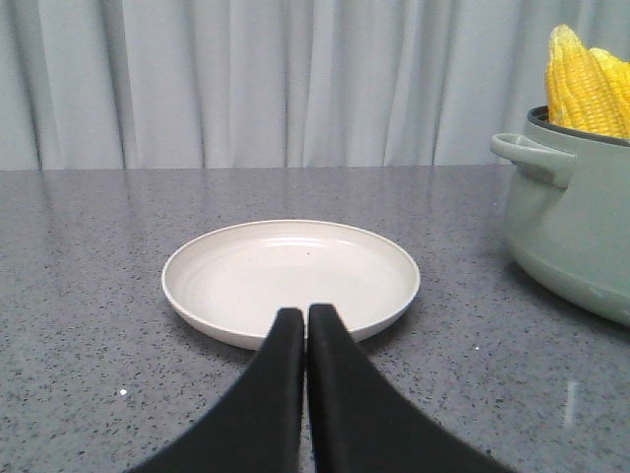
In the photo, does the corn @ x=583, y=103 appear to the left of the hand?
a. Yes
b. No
b
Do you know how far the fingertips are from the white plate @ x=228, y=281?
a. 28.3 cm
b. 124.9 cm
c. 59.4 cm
a
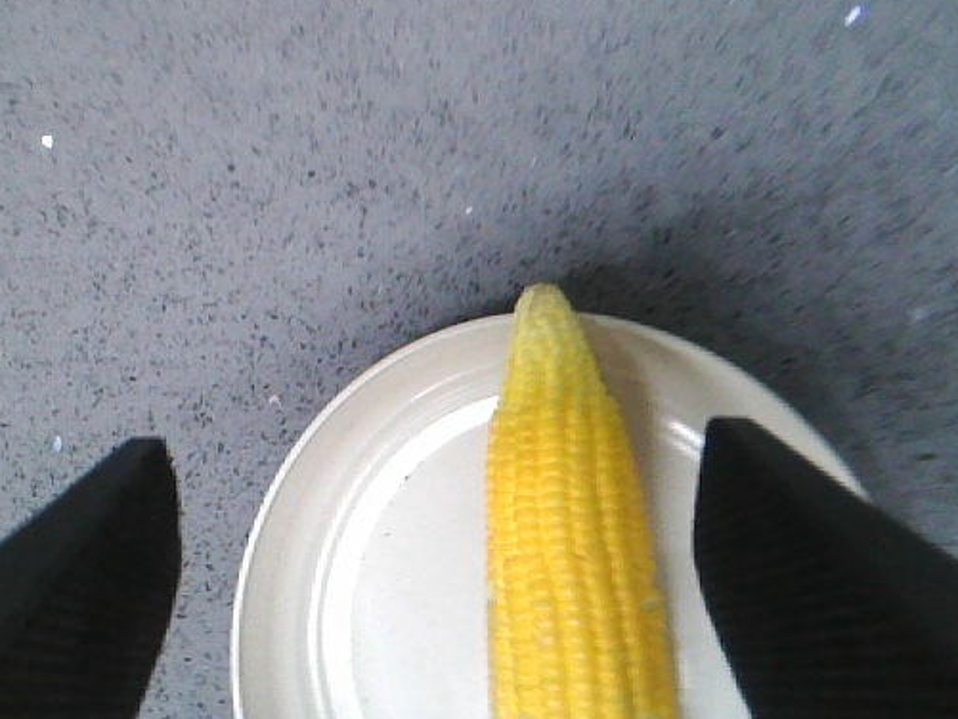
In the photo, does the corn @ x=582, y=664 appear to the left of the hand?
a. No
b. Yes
a
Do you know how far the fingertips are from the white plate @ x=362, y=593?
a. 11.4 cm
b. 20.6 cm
b
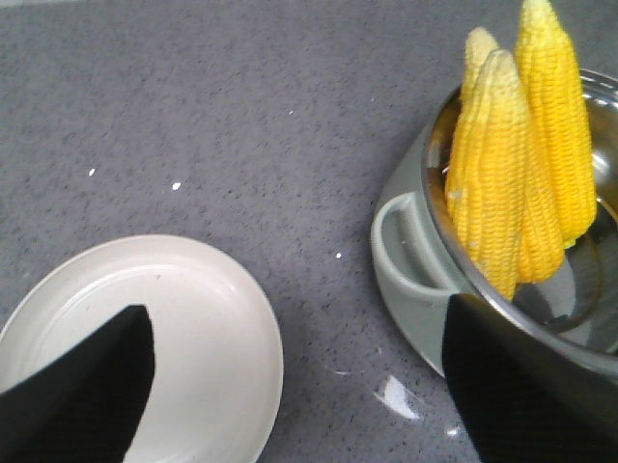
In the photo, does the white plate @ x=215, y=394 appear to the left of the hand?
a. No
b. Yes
b
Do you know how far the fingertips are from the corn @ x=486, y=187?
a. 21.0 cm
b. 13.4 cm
a
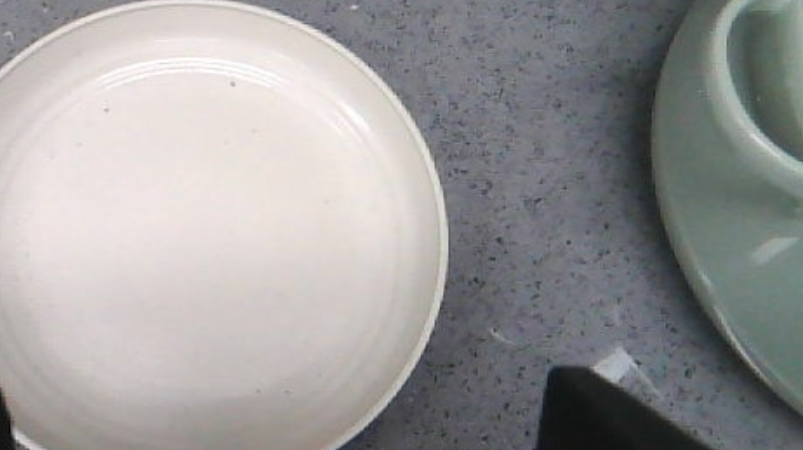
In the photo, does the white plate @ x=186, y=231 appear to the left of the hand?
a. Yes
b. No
a
